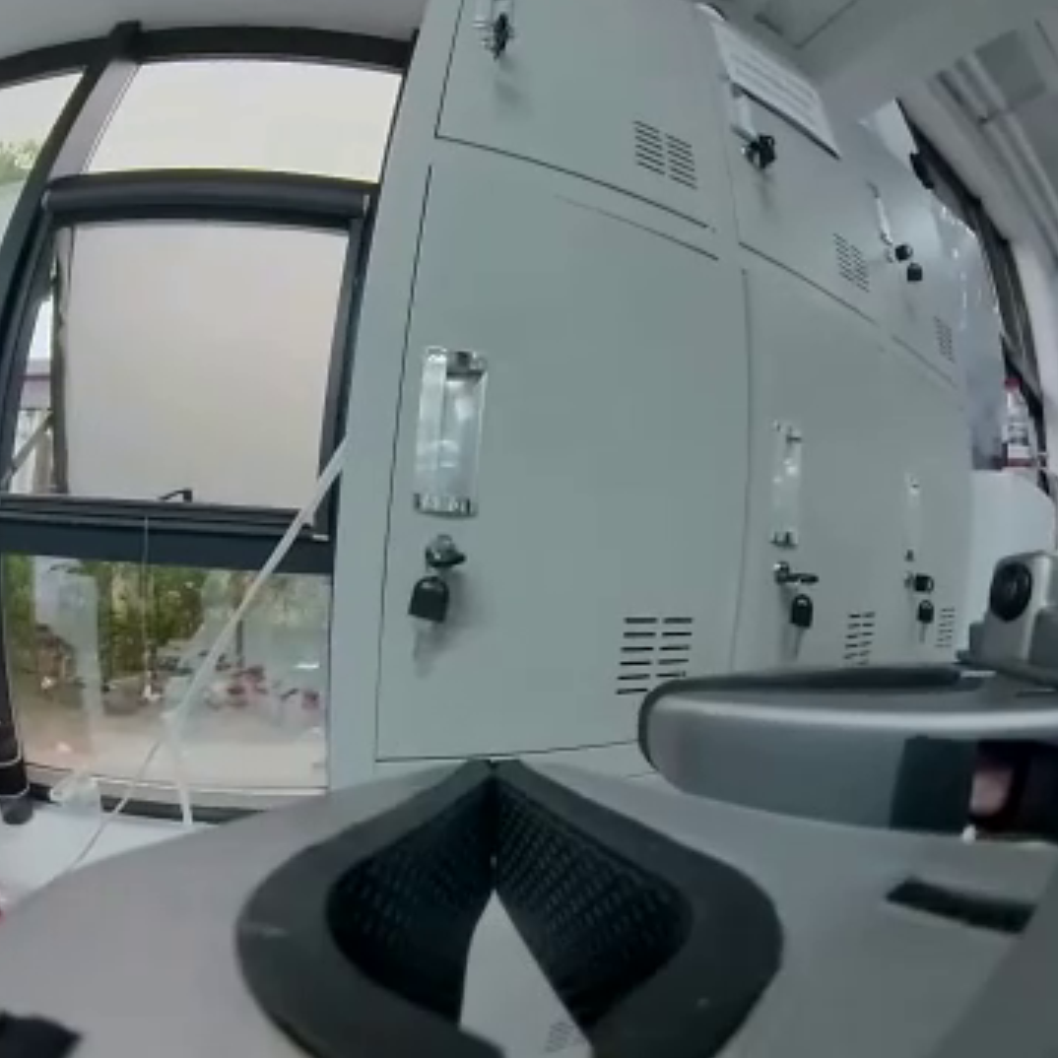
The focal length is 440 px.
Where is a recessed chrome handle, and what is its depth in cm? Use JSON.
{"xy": [450, 429], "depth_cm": 27.7}
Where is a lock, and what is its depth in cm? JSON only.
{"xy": [432, 586], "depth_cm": 25.9}
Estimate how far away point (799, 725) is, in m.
0.071
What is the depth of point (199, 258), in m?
0.899
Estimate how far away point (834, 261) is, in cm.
38.7
